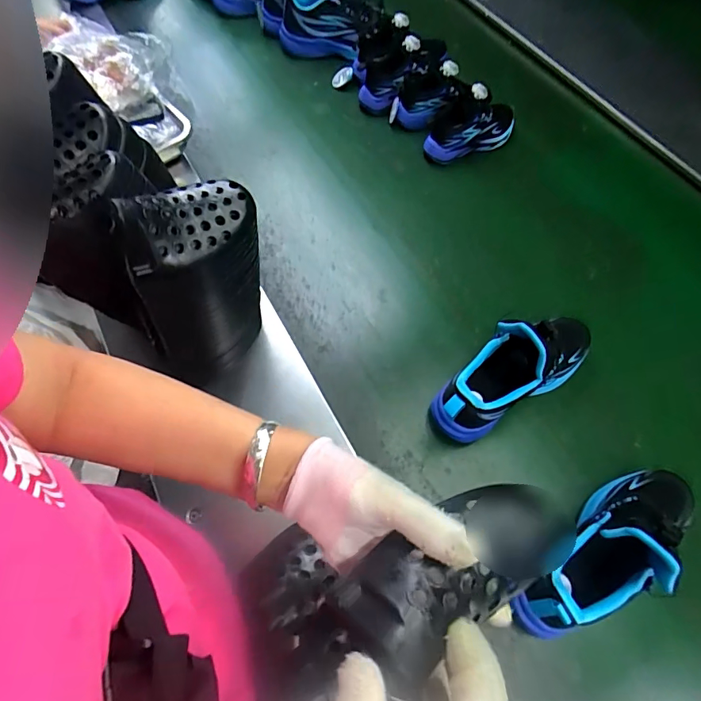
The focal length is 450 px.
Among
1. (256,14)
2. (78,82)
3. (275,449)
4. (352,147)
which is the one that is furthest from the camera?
(256,14)

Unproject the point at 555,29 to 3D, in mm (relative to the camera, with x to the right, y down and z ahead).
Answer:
(557, -872, 1233)

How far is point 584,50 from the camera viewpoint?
1219 millimetres

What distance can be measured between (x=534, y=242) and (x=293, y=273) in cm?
42.3

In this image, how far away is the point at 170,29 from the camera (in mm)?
1046

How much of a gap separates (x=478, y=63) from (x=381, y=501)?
113.2 cm

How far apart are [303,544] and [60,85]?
0.59m

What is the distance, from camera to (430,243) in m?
0.76

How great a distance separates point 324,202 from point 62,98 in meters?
0.41

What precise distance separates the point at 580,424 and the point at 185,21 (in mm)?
1184

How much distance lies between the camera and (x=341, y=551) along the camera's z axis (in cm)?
30.2

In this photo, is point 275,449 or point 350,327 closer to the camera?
point 275,449

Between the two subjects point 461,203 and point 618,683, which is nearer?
point 618,683

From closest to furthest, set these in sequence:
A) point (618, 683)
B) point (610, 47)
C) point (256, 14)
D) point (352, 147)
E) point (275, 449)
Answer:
point (275, 449), point (618, 683), point (352, 147), point (256, 14), point (610, 47)

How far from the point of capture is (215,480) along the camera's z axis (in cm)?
31.9

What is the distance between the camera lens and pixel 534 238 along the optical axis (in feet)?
2.61

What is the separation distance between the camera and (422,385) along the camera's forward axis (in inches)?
27.41

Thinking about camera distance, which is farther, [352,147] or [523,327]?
[352,147]

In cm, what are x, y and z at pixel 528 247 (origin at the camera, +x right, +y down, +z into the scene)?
(30.9, -18.0, 78.8)

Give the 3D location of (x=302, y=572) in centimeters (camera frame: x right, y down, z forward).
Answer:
(-4.1, 19.1, 38.9)

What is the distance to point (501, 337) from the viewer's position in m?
0.56

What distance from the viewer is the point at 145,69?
848 millimetres

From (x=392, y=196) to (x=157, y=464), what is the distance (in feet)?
2.10
